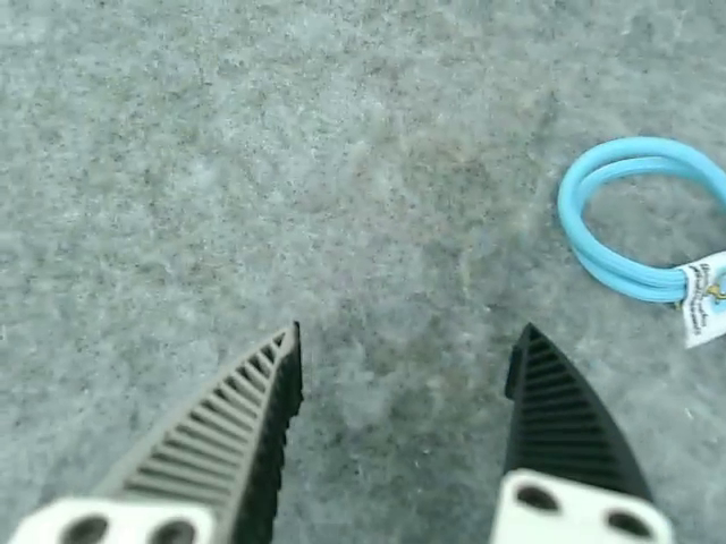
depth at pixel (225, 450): 91 millimeters
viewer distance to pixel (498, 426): 157 millimeters
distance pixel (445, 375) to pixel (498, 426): 22 millimeters
